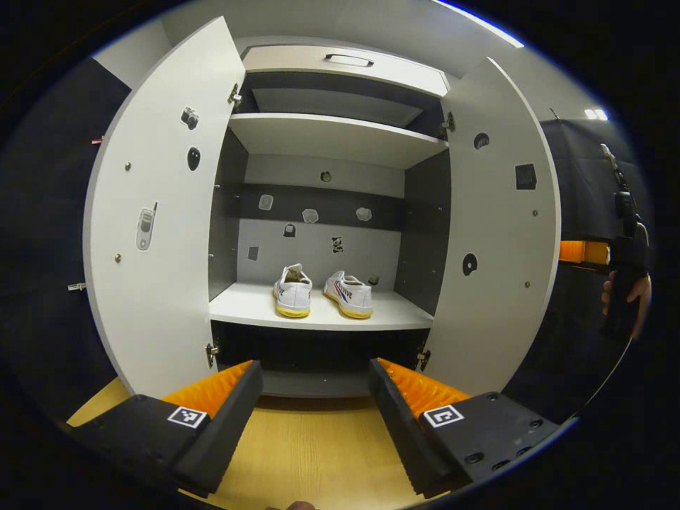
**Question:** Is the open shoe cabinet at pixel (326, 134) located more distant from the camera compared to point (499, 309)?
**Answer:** yes

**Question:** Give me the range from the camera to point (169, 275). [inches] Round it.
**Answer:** ~9 in

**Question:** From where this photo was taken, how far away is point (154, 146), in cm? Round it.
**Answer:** ~15 cm

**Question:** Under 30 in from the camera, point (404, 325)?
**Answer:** yes

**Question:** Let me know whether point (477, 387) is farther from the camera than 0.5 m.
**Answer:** no

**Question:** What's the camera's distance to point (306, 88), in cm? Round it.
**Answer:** ~46 cm

